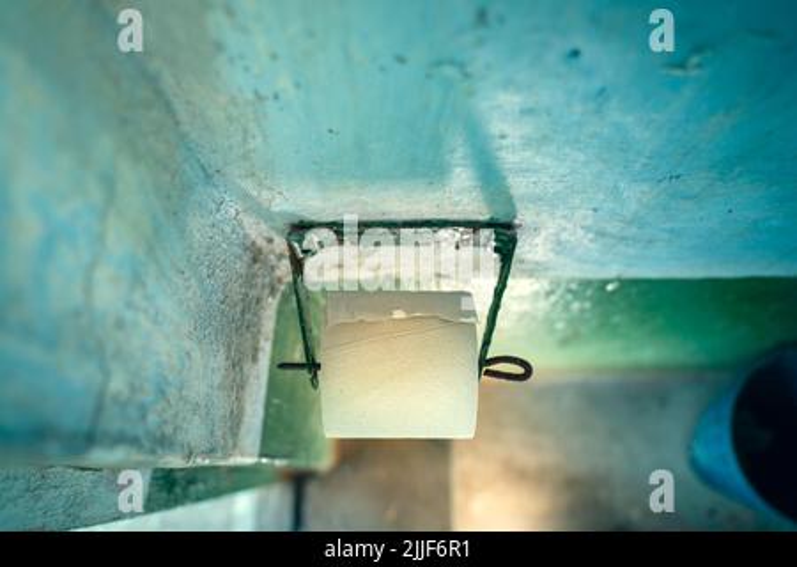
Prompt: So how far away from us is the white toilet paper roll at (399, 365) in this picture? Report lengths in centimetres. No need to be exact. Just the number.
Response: 38

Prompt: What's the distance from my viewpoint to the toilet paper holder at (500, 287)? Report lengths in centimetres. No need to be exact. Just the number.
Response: 42

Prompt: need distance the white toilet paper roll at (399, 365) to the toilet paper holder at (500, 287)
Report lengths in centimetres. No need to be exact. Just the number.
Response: 9

